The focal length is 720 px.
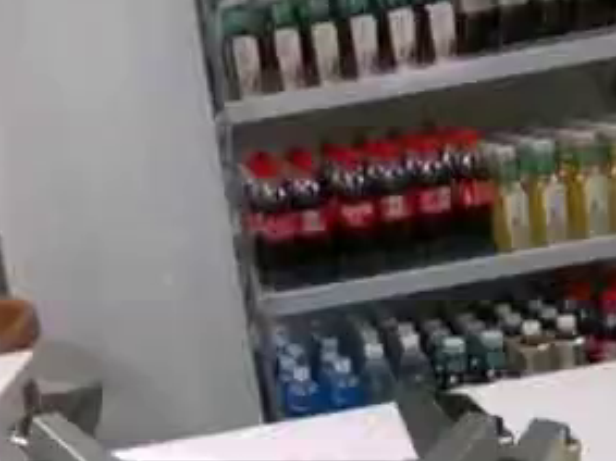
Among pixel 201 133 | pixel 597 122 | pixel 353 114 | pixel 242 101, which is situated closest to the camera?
pixel 242 101

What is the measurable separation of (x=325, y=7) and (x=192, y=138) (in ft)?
2.029

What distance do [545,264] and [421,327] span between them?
0.948 feet

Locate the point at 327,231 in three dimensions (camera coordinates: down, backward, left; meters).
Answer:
(0.002, -1.340, -0.030)

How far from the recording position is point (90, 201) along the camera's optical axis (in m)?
1.816

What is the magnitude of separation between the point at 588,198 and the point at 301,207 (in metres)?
0.532

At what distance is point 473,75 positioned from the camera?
1.352m

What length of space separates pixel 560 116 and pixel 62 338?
1.355 m

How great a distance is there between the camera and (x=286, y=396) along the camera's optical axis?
138.9cm

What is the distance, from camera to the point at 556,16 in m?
1.400

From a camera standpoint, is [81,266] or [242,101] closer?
[242,101]

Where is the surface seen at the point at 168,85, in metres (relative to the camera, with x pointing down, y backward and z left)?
(-0.371, -1.806, 0.360)

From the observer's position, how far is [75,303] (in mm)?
1843

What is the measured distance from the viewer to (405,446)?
0.530m

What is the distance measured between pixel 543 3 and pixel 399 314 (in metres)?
0.669

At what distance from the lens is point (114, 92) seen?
179.3 centimetres

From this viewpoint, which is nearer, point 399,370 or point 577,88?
point 399,370

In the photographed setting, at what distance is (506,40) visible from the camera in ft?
4.588

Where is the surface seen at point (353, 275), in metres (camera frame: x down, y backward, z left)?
(0.081, -1.345, -0.078)

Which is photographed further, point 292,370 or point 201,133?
point 201,133

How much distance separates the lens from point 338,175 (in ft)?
4.438

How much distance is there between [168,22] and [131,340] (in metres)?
0.833

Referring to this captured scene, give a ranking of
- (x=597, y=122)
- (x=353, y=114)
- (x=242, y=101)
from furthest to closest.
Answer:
1. (x=353, y=114)
2. (x=597, y=122)
3. (x=242, y=101)
